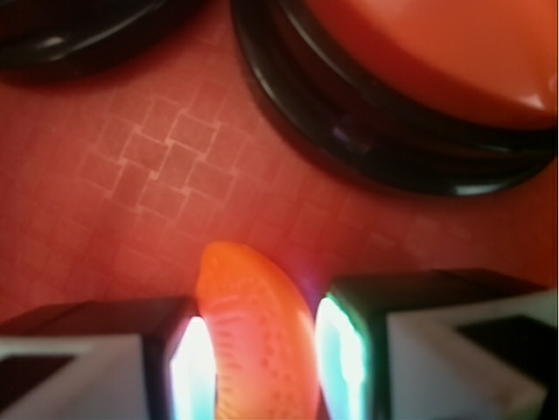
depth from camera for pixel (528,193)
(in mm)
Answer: Close to 64 millimetres.
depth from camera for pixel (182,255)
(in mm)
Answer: Close to 64 millimetres.
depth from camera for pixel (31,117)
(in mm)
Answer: Close to 65 millimetres.
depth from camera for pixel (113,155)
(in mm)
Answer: Close to 65 millimetres.
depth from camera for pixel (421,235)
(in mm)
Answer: Close to 64 millimetres.
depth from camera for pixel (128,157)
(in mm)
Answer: Close to 65 millimetres.
